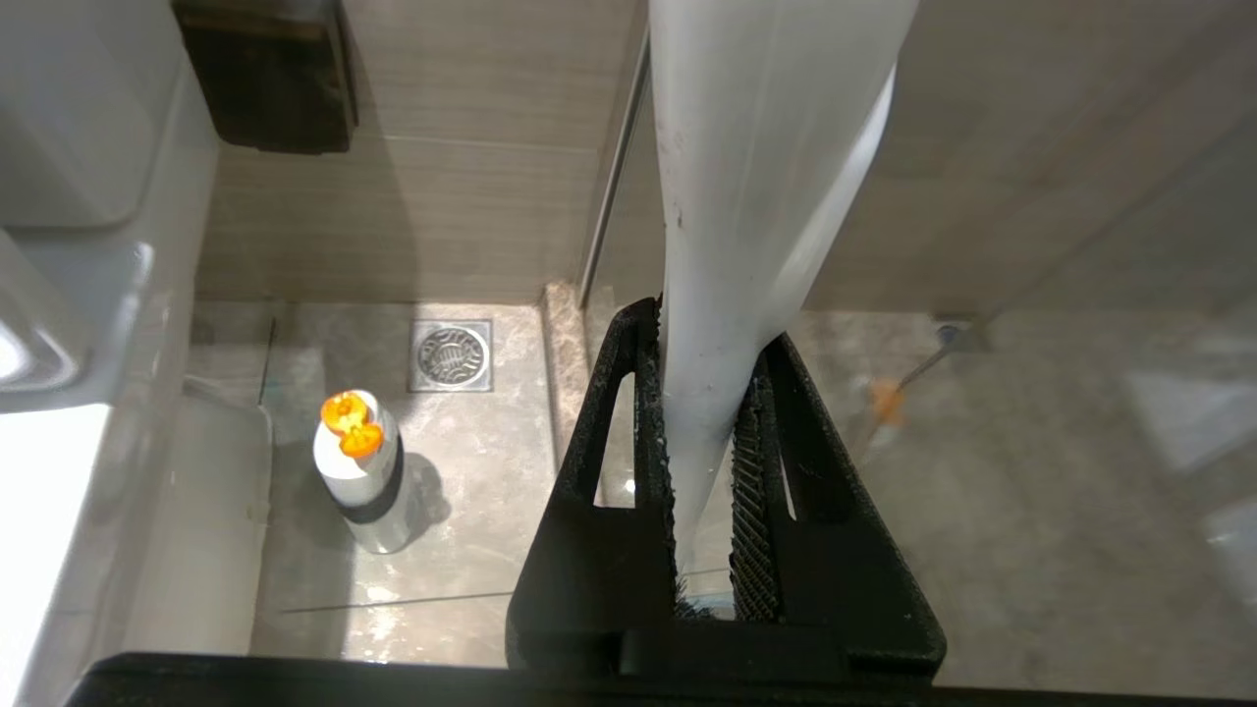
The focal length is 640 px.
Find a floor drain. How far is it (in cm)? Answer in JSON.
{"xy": [452, 366], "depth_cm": 78.3}
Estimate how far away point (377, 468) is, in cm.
49.4
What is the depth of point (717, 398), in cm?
10.6
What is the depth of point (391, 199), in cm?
65.3
